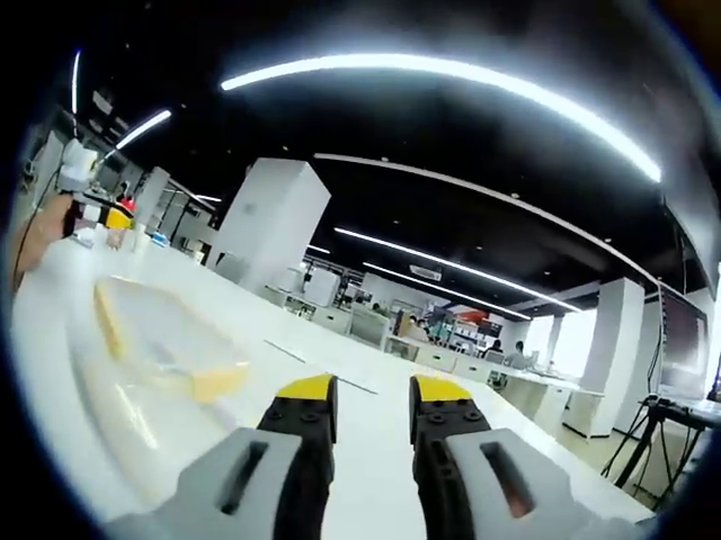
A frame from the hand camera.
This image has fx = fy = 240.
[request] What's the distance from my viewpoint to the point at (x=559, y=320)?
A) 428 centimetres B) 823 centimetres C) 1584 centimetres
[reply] A) 428 centimetres
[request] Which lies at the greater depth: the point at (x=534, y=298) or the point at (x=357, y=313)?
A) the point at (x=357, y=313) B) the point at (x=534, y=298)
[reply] B) the point at (x=534, y=298)
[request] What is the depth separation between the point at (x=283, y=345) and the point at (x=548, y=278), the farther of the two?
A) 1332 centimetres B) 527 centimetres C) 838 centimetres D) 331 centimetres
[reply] D) 331 centimetres
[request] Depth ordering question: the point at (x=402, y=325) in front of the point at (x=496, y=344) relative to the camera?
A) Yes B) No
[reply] A) Yes
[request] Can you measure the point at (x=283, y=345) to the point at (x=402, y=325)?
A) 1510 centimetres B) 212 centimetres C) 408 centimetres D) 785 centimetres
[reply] B) 212 centimetres
